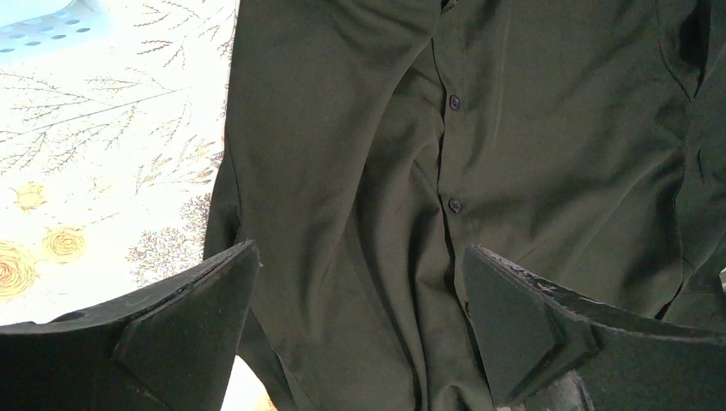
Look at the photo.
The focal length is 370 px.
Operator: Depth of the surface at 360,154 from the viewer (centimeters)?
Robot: 27.9 centimeters
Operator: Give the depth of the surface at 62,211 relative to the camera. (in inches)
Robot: 10.2 inches
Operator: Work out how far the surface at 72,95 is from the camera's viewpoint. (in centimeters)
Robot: 25.2 centimeters
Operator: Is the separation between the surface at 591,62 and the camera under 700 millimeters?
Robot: Yes
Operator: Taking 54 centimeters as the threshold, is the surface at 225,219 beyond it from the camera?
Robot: No
